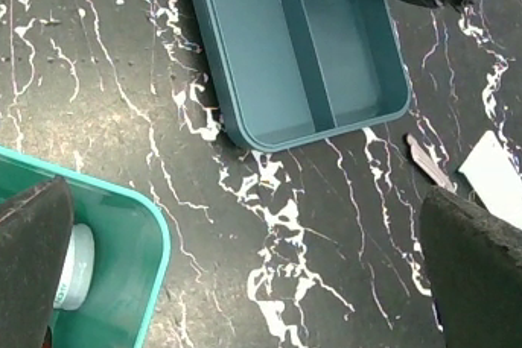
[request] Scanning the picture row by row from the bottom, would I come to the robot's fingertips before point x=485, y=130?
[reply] Yes
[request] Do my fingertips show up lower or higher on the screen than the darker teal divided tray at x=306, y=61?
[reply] Lower
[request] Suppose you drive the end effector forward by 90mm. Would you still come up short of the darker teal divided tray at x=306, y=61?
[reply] Yes
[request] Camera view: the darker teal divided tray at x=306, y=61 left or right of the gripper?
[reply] Right
